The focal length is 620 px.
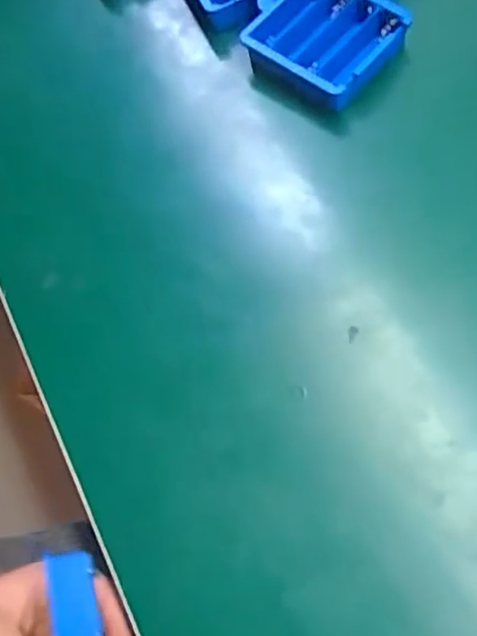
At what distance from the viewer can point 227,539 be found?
254 millimetres

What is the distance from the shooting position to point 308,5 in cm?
36.0

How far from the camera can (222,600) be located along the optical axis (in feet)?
0.791

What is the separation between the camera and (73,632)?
0.217m

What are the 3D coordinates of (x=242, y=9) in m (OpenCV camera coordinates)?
(0.004, -0.164, 0.373)

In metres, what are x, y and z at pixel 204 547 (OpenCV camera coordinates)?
(-0.014, 0.099, 0.253)

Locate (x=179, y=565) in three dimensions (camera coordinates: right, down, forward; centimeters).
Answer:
(-2.5, 10.5, 25.0)

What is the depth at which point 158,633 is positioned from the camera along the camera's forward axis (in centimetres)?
23.8

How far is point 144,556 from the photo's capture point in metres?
0.255

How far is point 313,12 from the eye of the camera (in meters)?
0.359

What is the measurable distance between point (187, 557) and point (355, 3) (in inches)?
11.63

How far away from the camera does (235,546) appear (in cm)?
25.2

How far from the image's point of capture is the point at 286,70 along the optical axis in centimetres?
34.6
